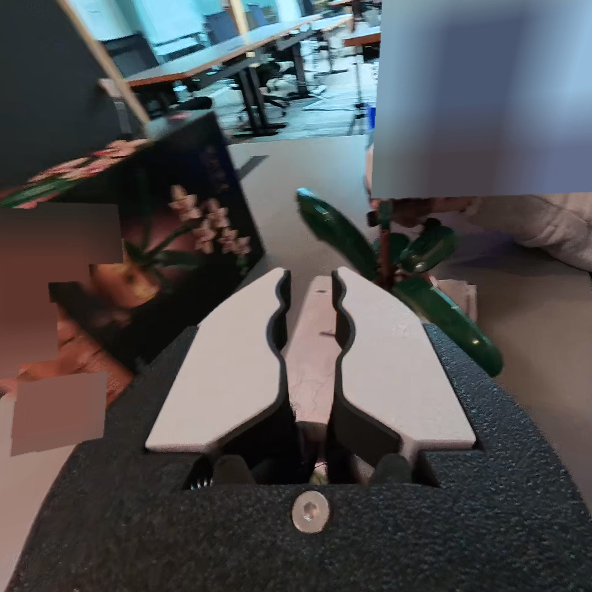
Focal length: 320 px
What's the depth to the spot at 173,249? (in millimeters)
316 mm
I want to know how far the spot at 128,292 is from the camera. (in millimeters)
283 mm
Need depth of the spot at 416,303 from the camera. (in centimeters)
21.7 cm
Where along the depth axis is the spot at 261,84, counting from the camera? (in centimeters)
341.1 cm
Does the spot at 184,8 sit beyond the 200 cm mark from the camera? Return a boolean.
true
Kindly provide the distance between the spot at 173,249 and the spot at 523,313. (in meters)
0.343 m
